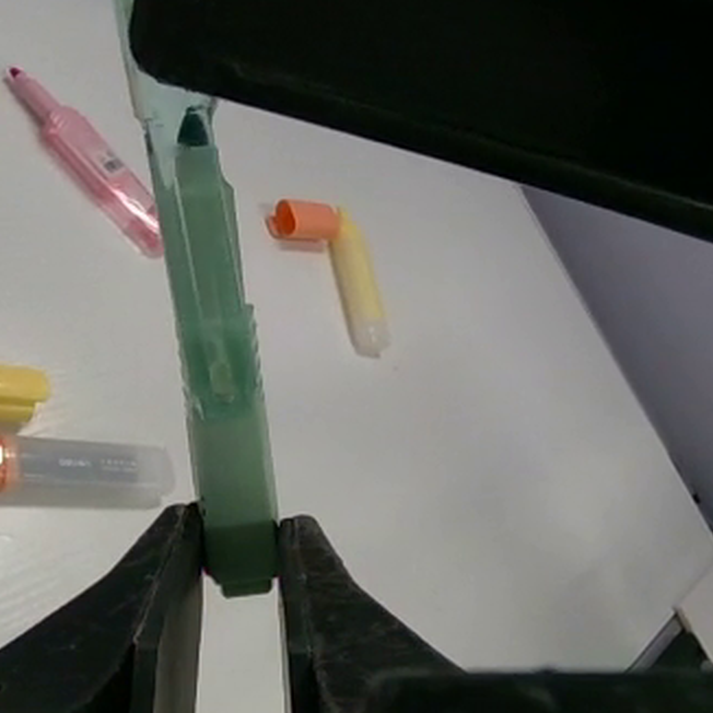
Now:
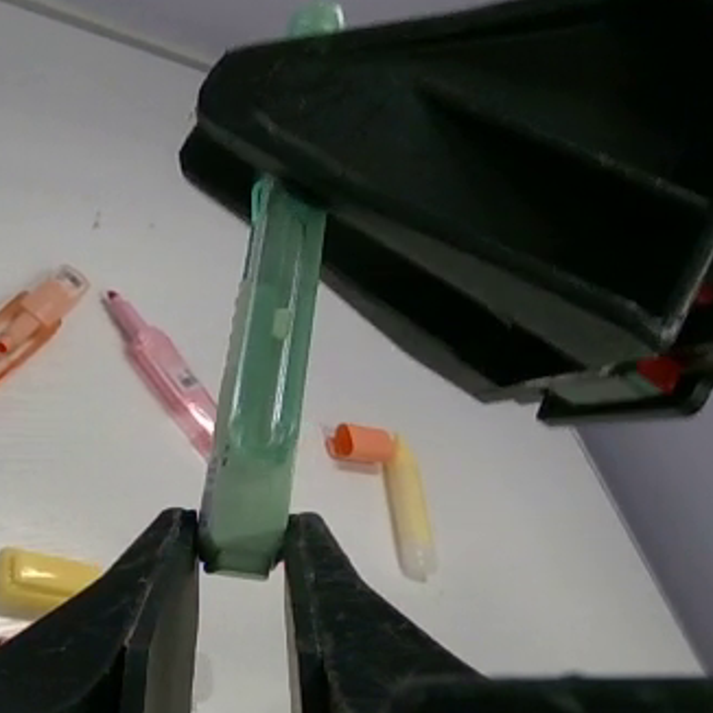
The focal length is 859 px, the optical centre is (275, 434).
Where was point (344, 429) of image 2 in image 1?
[285, 206]
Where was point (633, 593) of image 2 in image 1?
[581, 353]
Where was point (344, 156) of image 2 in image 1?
moved
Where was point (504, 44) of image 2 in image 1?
moved
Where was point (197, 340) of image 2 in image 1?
[115, 116]
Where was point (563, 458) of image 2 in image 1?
[509, 218]
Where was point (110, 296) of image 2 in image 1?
[13, 74]
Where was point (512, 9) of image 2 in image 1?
moved
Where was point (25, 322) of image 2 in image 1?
out of view
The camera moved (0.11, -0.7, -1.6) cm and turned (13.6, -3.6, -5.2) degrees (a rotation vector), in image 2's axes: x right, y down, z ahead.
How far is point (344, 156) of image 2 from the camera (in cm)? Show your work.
In image 1: it moved, so can't triangulate
Estimated depth ≈ 12.9 cm
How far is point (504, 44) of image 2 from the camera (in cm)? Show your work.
In image 1: it moved, so can't triangulate
Estimated depth ≈ 13.3 cm
